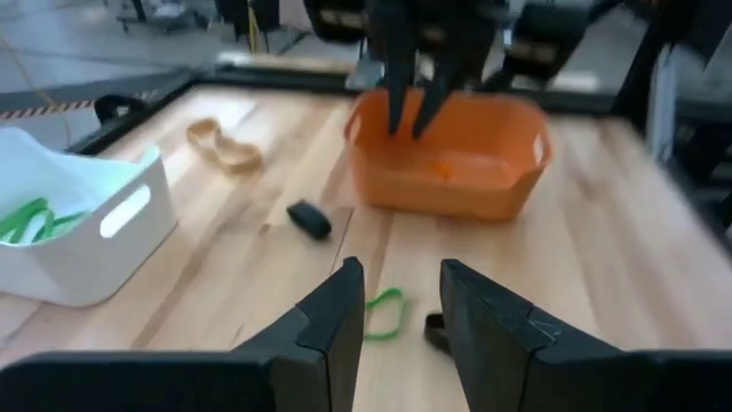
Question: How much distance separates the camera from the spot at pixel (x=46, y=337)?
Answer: 28.4 centimeters

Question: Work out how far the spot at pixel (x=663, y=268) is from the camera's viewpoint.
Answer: 33.8 centimeters

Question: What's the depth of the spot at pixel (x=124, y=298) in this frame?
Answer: 31.1 centimeters

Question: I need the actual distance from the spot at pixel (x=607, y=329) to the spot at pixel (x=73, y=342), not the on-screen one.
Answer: 41.4 centimeters

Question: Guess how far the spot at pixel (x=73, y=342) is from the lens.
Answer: 28.0 centimeters

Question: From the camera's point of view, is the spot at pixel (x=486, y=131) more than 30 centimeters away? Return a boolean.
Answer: true

